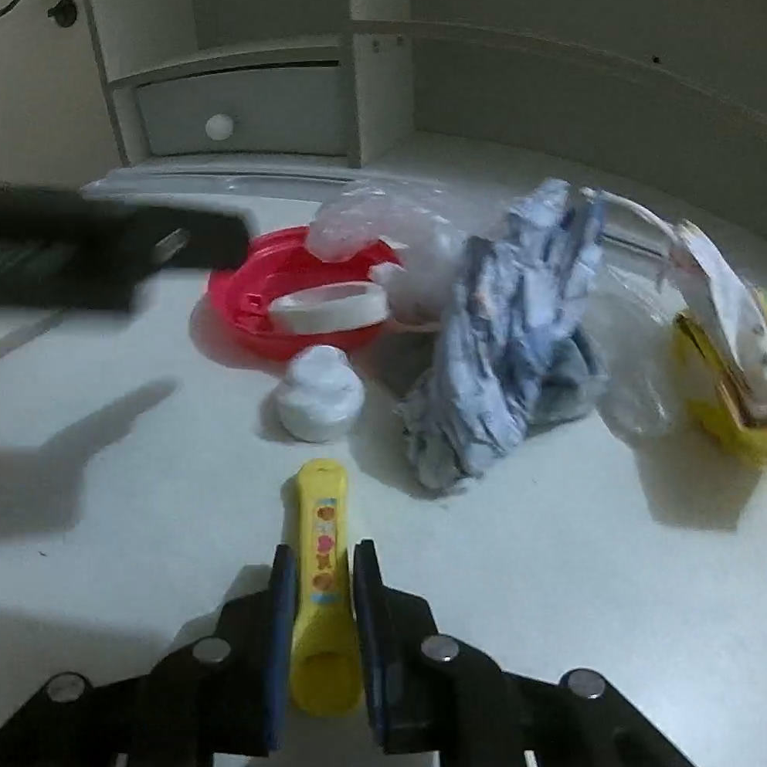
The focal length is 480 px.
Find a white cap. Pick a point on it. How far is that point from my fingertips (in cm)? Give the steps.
Where the fingertips would meet: at (327, 577), depth ≈ 12.9 cm
White cap: at (320, 397), depth ≈ 16.0 cm
Forward = object depth − fingertip depth = 16.0 − 12.9 = 3.1 cm
Right of the fingertips ≈ -0.2 cm
Down from the fingertips ≈ -5.3 cm
Straight-line distance = √(forward² + right² + down²) = √(3.1² + (-0.2)² + (-5.3)²) = 6.1 cm
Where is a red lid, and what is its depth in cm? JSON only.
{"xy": [281, 263], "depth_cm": 21.3}
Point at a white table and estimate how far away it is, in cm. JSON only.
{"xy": [632, 635], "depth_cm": 11.3}
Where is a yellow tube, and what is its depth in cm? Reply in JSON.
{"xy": [323, 596], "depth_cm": 12.3}
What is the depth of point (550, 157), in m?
0.359
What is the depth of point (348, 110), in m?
0.307
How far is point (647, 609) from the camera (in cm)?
11.8
